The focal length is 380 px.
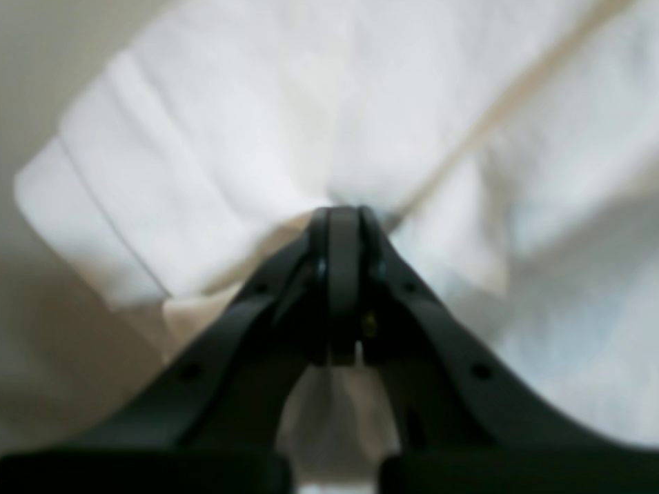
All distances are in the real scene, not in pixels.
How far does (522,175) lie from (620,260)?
0.04 meters

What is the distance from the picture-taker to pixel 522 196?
4.69 inches

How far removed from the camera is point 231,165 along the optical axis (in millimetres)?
144

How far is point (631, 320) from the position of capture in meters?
0.12

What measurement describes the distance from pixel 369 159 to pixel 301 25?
5.1 cm

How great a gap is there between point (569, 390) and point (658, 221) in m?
0.06

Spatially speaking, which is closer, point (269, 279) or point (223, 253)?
point (269, 279)

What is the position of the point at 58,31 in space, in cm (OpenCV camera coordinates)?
(-10.9, -8.7, 15.4)

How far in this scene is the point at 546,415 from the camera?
0.182ft

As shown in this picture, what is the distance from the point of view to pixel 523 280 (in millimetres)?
125

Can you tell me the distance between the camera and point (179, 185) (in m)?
0.15

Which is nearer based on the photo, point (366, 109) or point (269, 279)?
point (269, 279)

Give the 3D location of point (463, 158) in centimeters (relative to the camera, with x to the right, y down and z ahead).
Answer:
(4.5, -3.0, 12.5)

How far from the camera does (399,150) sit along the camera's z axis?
130mm

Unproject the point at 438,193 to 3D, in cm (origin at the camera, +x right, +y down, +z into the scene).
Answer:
(3.8, -1.8, 12.9)

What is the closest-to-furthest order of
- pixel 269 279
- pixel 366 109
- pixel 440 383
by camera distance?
1. pixel 440 383
2. pixel 269 279
3. pixel 366 109

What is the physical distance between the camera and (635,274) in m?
0.11

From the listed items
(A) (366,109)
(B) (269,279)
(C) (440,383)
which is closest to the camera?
(C) (440,383)

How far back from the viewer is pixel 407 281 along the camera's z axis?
0.09 meters

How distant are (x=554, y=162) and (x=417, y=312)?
0.243ft

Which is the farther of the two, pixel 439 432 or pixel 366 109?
pixel 366 109

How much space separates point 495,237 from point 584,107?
0.151ft

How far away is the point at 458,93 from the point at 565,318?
82 millimetres
